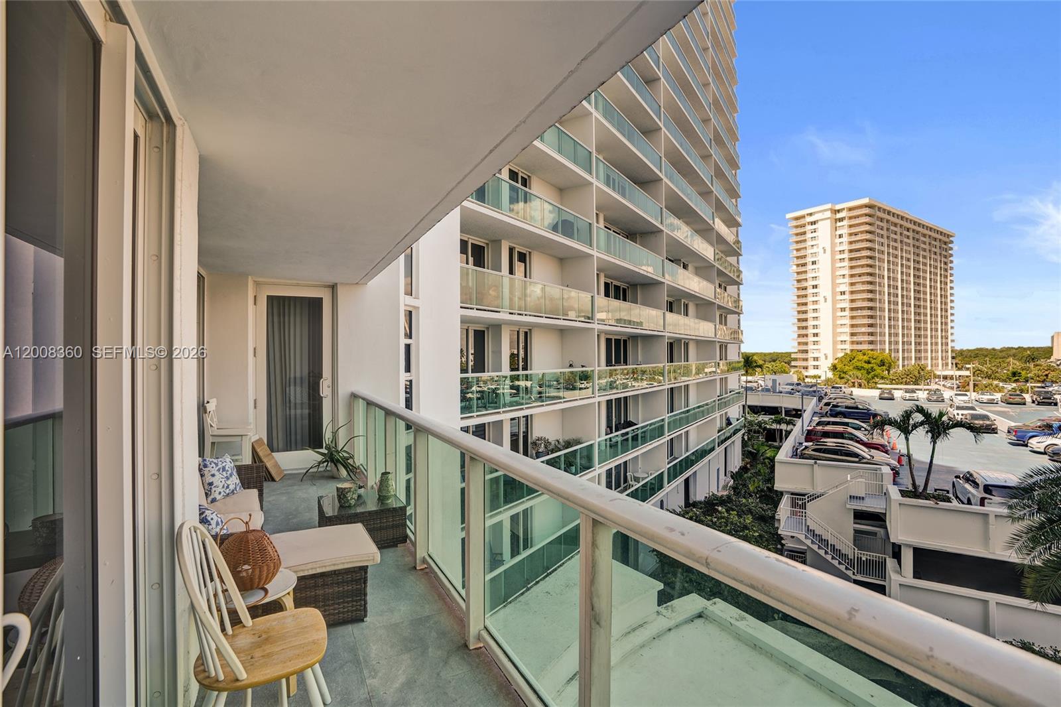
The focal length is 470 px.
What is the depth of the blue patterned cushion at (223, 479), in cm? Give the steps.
Endpoints: (204, 458), (218, 501)
Actual size ≈ 38.0 cm
Size in the image = sqrt((218 - 204)^2 + (501 - 458)^2) = 45 px
Distance from the camera = focal length * actual size / size in the image = 470 * 38.0 / 45 = 396.9 cm
